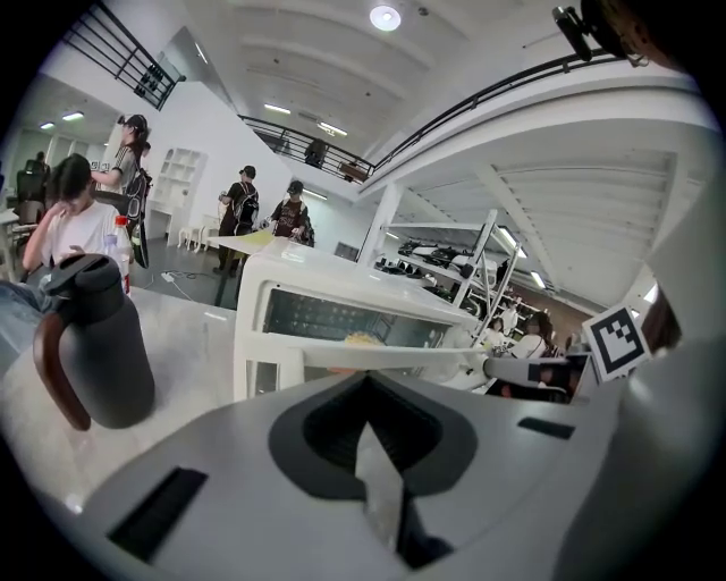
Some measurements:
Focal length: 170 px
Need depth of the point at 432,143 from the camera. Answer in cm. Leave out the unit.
175.4

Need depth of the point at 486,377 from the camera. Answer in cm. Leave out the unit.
17.8

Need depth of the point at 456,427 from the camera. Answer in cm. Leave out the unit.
4.7

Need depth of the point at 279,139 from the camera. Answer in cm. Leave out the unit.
346.7

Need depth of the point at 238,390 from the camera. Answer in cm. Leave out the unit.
16.2

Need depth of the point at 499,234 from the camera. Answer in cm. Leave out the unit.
123.7

